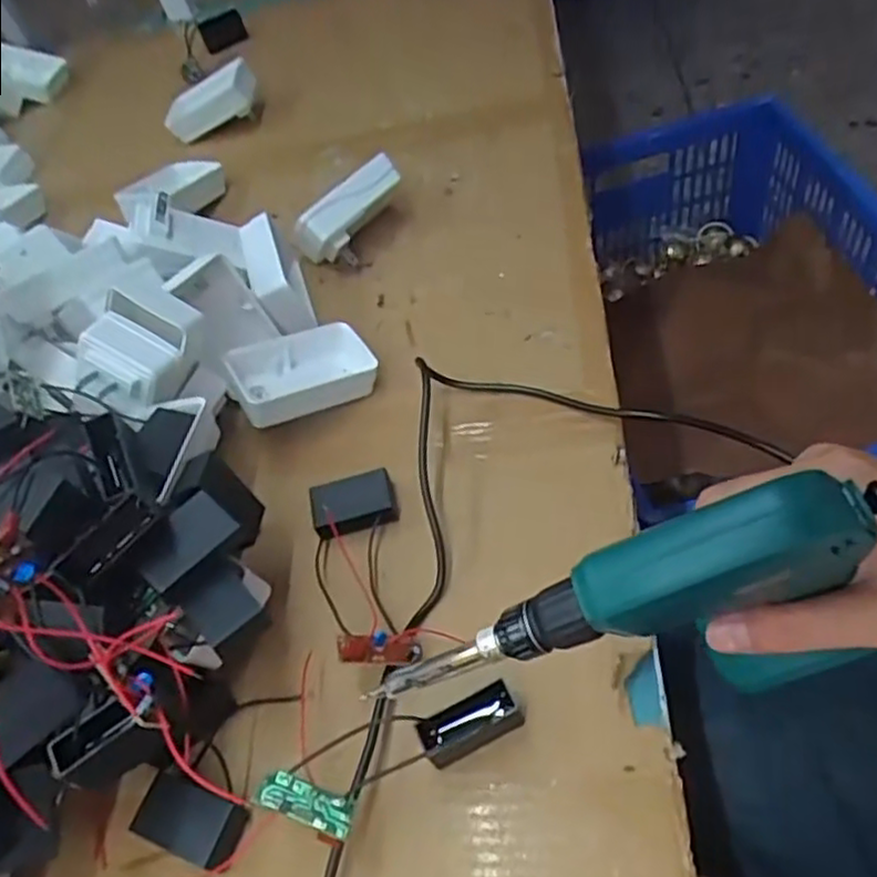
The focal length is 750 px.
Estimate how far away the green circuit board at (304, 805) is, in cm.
32.5
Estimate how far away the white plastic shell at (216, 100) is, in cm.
71.3
